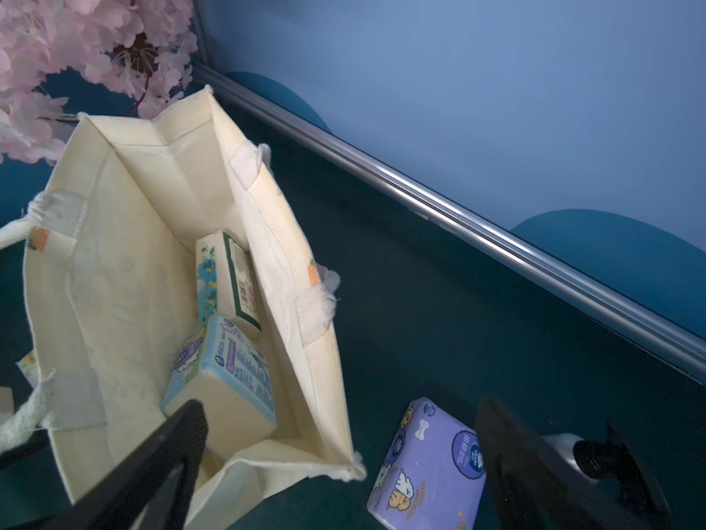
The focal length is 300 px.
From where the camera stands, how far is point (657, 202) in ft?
1.26

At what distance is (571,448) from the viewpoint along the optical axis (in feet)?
1.23

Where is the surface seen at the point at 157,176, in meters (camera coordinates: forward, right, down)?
(0.309, -0.215, -0.091)

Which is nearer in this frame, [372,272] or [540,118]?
[540,118]

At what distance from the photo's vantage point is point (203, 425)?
9.4cm

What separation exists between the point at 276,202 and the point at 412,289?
0.37m

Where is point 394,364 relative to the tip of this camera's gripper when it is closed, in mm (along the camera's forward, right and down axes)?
(398, 67, 102)

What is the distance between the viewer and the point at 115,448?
7.85 inches

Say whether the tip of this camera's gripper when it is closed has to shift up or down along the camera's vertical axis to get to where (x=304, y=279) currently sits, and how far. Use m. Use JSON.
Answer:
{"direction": "up", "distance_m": 0.038}

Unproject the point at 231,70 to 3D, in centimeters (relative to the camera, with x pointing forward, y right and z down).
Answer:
(66.5, -28.7, -42.4)

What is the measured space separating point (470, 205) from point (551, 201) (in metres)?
0.13

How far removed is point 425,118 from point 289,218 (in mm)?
360

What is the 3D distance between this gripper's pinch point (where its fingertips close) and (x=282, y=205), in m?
0.18

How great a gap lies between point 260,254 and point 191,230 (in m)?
0.17

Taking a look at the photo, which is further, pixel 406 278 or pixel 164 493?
pixel 406 278

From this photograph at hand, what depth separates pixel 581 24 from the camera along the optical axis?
31.8cm

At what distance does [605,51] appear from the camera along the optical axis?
32.2cm

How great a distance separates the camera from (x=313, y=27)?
0.49m

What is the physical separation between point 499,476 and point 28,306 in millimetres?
276

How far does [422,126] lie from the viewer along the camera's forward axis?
0.51 m

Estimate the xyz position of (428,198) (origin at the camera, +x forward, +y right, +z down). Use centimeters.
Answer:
(57.2, 14.0, -11.9)

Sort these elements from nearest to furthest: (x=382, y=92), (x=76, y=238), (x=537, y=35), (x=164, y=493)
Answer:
(x=164, y=493) → (x=76, y=238) → (x=537, y=35) → (x=382, y=92)

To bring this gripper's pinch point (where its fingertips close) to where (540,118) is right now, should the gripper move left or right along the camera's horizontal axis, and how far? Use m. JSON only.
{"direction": "right", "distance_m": 0.242}

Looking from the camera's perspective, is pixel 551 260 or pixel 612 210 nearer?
pixel 612 210

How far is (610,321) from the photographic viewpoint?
52.0cm

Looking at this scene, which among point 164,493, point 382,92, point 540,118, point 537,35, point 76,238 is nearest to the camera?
point 164,493

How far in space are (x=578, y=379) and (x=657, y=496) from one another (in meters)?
0.25
